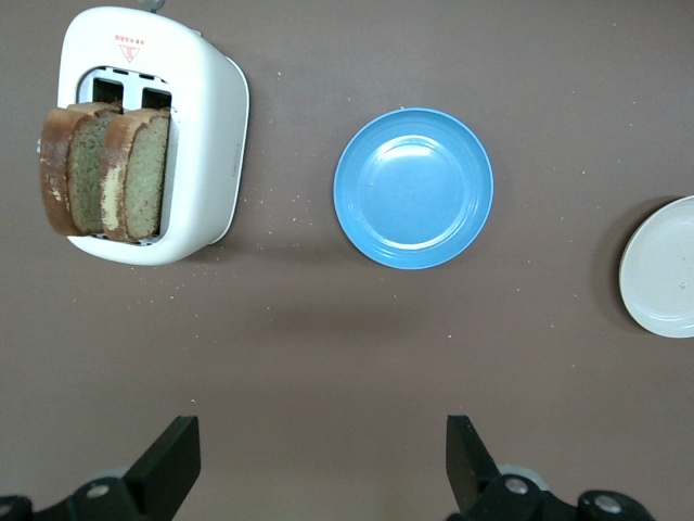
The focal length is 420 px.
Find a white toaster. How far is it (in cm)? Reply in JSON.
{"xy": [205, 109], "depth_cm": 37.4}
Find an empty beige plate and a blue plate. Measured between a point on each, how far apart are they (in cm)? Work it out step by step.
Empty beige plate: pixel (663, 266), depth ≈ 57.3 cm
Blue plate: pixel (414, 188), depth ≈ 53.7 cm
Difference in the image plane ≈ 36.2 cm
Depth difference = 57.3 - 53.7 = 3.6 cm
Total distance = √(difference in the image plane² + depth difference²) = √(36.2² + 3.6²) = 36.4 cm
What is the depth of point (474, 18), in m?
0.498
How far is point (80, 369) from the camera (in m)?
0.591
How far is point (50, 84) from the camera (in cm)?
50.2
